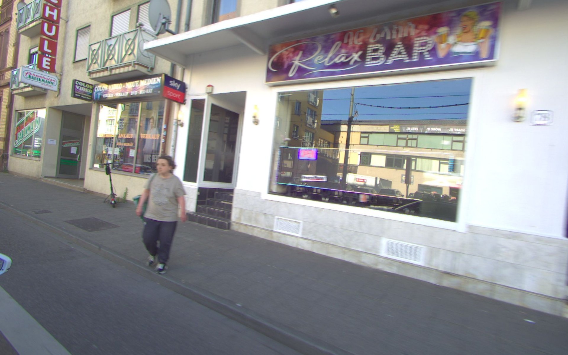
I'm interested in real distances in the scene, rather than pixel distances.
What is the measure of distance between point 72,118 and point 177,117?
939cm

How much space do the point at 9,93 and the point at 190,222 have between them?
16.0 m

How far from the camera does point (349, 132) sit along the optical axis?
10.5 metres

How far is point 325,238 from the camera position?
212 inches

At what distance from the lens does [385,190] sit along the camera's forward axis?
16.1ft

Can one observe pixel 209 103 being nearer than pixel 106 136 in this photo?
Yes

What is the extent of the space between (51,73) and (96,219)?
8798mm

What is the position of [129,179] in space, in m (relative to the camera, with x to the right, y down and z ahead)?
(-4.85, -0.17, 9.09)

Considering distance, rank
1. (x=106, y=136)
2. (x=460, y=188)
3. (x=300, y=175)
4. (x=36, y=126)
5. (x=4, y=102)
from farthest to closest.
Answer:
(x=4, y=102), (x=36, y=126), (x=106, y=136), (x=300, y=175), (x=460, y=188)

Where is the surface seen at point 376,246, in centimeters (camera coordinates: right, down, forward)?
(152, 99, 489)

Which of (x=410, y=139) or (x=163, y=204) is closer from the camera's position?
(x=163, y=204)

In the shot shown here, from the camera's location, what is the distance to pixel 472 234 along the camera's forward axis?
4.18 m

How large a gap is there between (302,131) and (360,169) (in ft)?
24.4

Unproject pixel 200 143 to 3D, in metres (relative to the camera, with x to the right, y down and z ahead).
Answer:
(-2.10, -0.99, 7.21)

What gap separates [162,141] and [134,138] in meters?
2.41

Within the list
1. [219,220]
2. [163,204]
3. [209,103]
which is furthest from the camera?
[209,103]

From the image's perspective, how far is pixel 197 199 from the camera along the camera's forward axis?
7371mm

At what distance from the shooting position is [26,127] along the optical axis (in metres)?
14.5

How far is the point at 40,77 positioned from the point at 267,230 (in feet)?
39.8

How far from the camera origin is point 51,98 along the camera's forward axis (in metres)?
12.8

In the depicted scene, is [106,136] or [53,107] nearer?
[106,136]

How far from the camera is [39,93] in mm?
13000

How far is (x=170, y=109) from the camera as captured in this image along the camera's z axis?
8.11m
